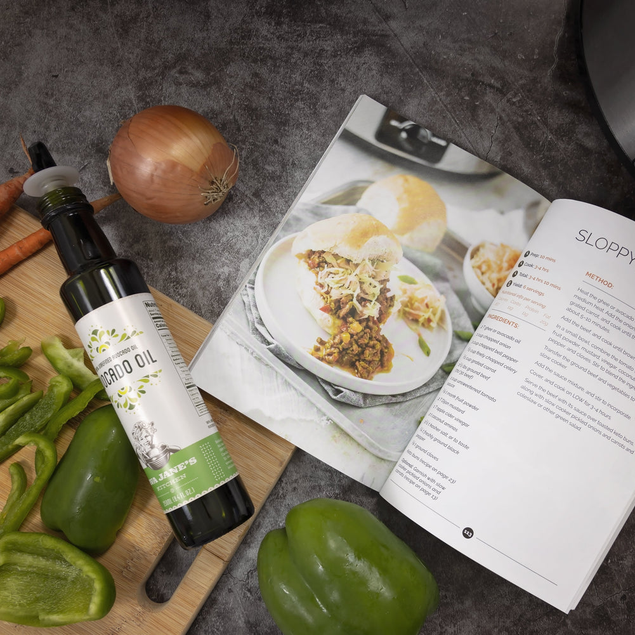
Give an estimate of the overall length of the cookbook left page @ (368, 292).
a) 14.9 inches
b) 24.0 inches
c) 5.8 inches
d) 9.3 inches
d

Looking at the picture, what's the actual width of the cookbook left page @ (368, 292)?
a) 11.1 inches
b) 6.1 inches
b

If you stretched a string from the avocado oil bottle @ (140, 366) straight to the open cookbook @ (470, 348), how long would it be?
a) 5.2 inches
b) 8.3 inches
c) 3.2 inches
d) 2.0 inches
b

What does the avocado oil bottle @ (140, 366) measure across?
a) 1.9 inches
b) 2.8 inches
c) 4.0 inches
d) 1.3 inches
a

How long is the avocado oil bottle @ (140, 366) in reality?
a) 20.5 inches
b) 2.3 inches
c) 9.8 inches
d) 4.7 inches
c

